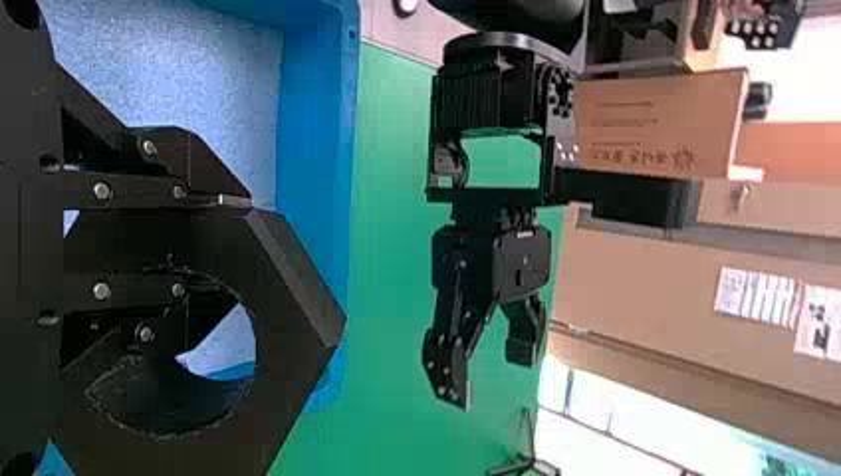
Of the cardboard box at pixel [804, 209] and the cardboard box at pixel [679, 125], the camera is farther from the cardboard box at pixel [679, 125].
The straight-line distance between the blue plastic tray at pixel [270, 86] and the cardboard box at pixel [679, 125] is 89 inches.
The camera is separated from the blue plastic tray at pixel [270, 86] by 16 inches.
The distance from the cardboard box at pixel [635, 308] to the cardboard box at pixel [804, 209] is 32 inches.
